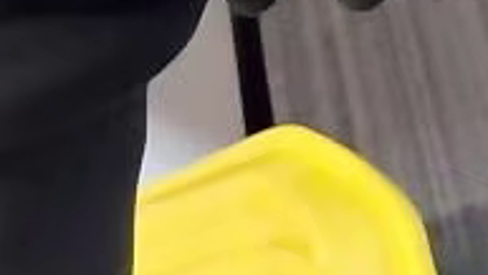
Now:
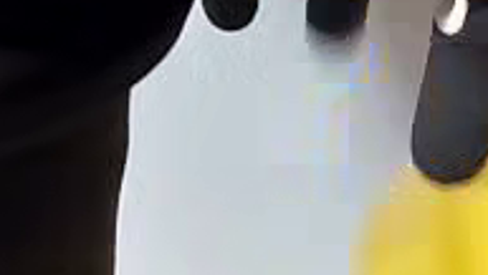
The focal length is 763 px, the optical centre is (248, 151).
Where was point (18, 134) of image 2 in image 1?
on the gripper
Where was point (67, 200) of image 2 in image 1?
on the gripper
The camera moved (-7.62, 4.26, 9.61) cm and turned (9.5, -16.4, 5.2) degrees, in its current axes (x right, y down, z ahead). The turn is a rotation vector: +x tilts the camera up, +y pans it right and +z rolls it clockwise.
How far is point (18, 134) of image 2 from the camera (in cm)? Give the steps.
Same point in image 1: it moves with the camera, so can't triangulate
Depth ≈ 5.1 cm
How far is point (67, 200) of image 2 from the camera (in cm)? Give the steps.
Same point in image 1: it moves with the camera, so can't triangulate
Depth ≈ 5.8 cm
